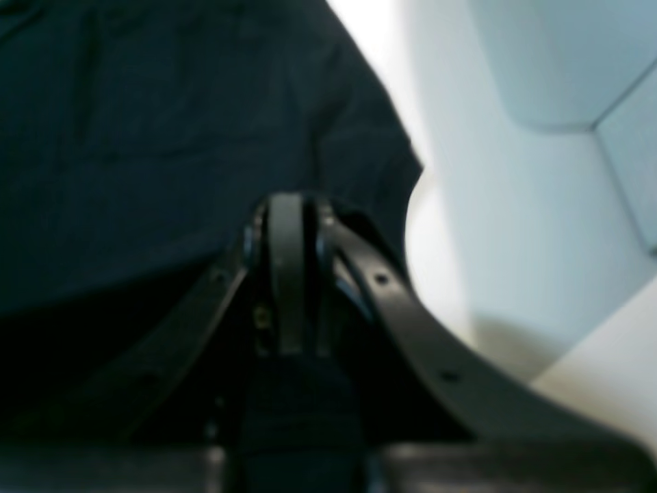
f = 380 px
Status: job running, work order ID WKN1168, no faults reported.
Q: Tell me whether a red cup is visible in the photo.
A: No, there is no red cup in view.
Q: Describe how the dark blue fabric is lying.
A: spread out with some wrinkles
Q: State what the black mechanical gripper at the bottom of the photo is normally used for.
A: grasping and holding objects
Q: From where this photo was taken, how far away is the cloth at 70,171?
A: 244 mm
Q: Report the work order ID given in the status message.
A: The work order ID is WKN1168.
